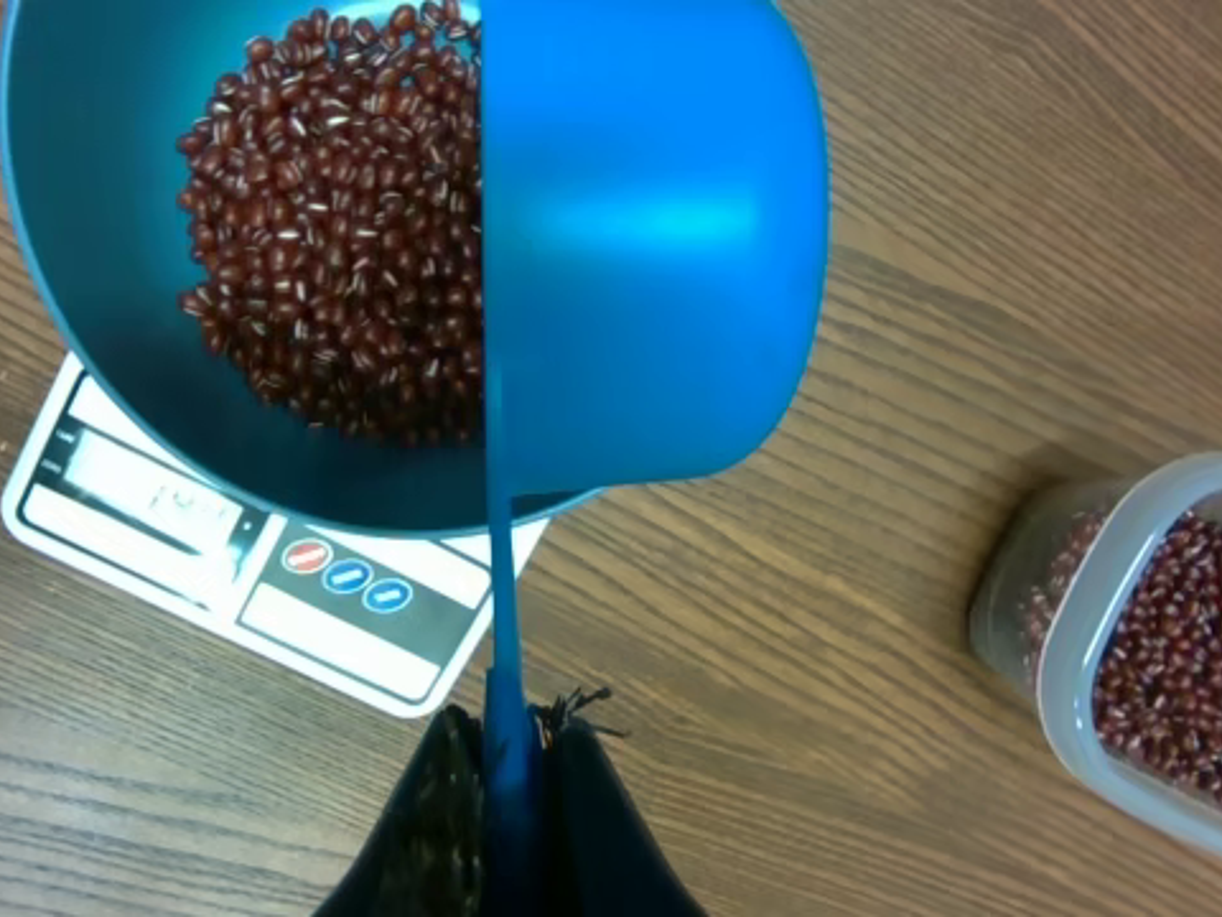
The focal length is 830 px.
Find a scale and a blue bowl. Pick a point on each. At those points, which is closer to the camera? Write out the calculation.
Scale: at (357, 607), depth ≈ 26.9 cm
Blue bowl: at (110, 64), depth ≈ 18.7 cm
Compare the depths: 18.7 < 26.9
Closer: blue bowl
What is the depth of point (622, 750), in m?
0.308
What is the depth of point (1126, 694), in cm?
30.4
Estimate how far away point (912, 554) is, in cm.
31.7
